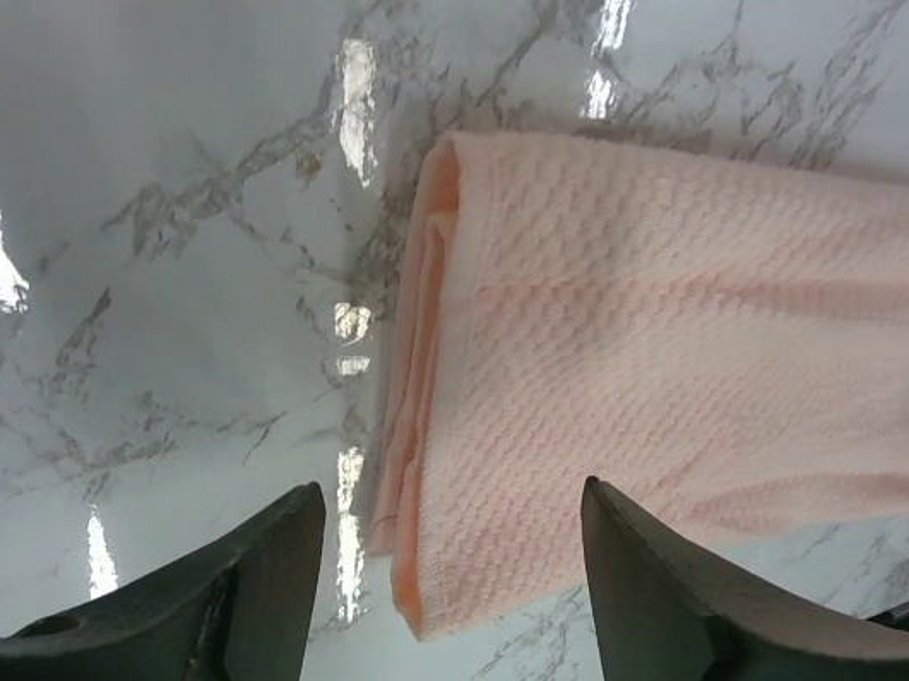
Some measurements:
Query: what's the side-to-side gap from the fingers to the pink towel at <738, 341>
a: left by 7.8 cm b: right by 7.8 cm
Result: b
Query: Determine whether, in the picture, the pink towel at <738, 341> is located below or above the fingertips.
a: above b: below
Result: a
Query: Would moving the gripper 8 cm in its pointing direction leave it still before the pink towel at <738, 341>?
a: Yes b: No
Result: b
